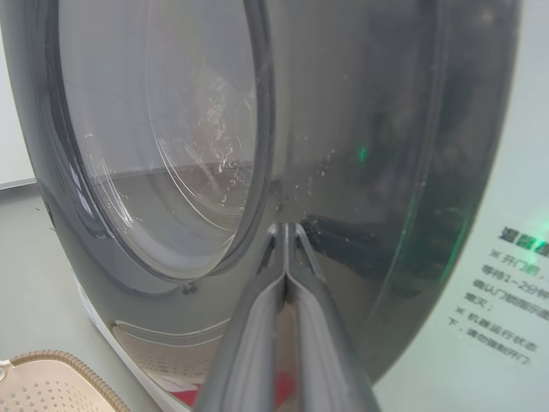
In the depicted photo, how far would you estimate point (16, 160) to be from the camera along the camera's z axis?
857 mm

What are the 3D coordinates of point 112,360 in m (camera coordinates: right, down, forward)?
(-0.297, 0.282, 0.482)

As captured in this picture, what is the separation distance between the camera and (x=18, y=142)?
2.795ft

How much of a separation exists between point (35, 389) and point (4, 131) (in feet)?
2.721

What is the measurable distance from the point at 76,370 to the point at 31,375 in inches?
2.64

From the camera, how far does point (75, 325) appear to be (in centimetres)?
53.8

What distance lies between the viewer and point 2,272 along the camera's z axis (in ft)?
2.150

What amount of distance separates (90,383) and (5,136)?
0.881 m

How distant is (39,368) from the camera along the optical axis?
326mm

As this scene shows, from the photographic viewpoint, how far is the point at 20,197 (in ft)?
3.327

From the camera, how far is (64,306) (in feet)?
1.902

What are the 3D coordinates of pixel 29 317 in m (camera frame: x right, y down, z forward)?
(-0.508, 0.229, 0.546)

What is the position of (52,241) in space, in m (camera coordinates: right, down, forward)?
(-0.648, 0.102, 0.795)

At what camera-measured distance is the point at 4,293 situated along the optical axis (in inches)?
23.47

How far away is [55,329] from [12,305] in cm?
14.3

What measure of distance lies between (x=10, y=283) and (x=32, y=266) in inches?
2.75

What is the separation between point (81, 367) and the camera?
1.031ft
